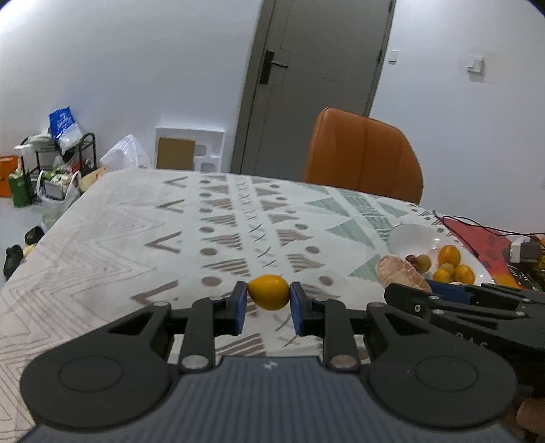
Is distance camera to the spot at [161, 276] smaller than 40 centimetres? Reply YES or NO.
YES
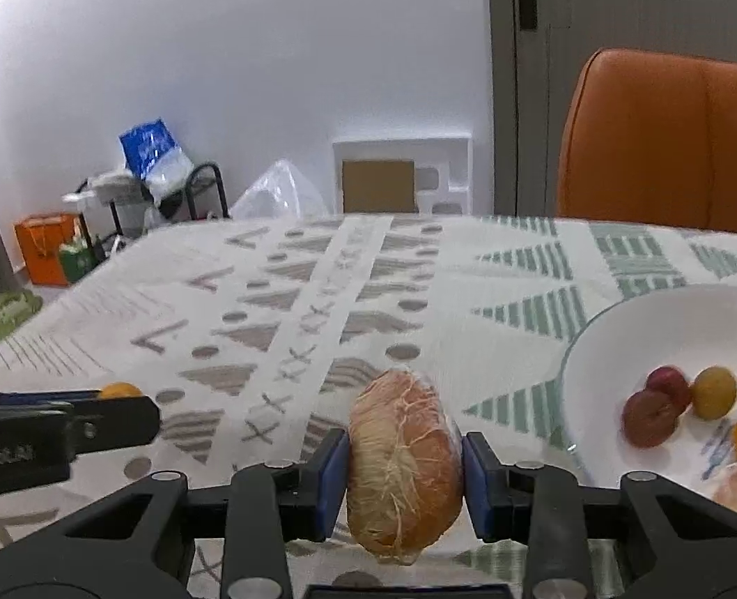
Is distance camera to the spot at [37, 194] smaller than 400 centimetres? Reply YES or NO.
YES
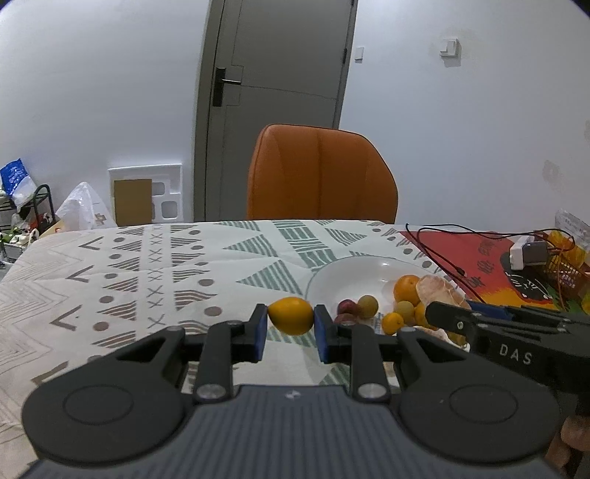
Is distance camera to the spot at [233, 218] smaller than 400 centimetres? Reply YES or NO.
YES
